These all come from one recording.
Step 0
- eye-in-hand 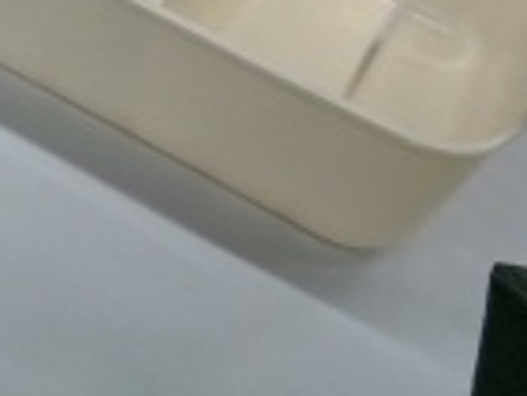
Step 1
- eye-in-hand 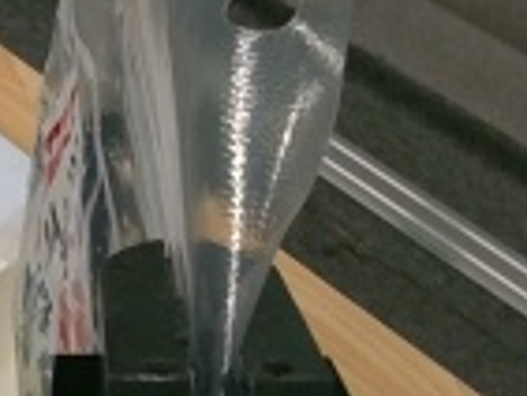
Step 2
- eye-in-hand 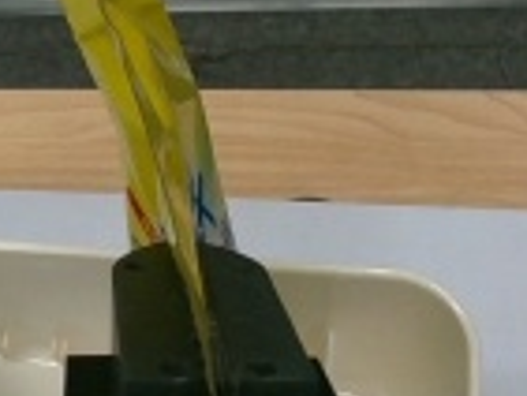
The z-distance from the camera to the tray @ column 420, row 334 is 256 mm.
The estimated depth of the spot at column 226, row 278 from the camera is 105 mm.
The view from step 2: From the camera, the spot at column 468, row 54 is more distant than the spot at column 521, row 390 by 841 mm.
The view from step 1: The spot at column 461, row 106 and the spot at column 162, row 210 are 1449 mm apart.
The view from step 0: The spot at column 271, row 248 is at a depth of 222 mm.
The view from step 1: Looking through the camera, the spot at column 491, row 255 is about 1323 mm away.
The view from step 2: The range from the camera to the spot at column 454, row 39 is 1176 mm.
